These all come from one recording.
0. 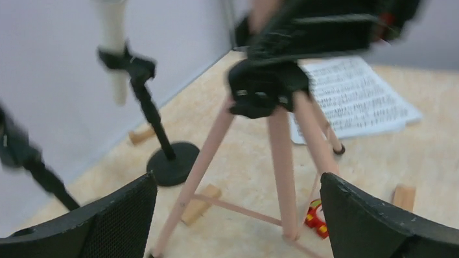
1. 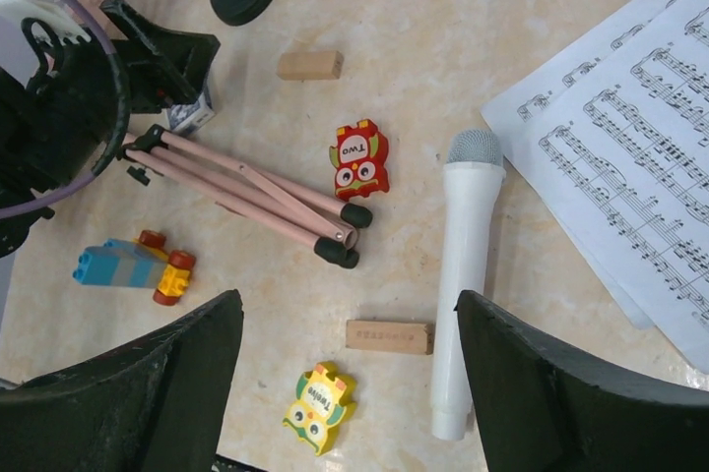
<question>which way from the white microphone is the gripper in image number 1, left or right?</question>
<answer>left</answer>
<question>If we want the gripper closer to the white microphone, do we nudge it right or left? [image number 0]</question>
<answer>left</answer>
